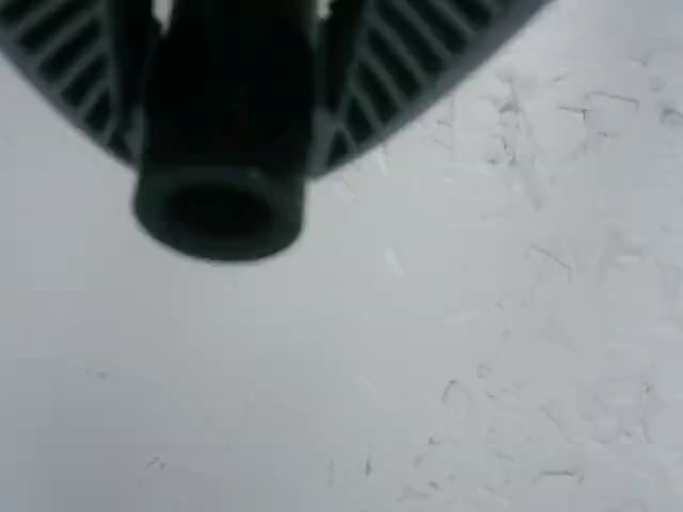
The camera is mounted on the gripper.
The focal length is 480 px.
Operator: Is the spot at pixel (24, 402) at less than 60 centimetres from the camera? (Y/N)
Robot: Y
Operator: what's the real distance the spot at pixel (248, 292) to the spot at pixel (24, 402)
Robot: The distance is about 12.4 centimetres.
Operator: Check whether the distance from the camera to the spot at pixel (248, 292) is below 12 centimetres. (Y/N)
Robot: N
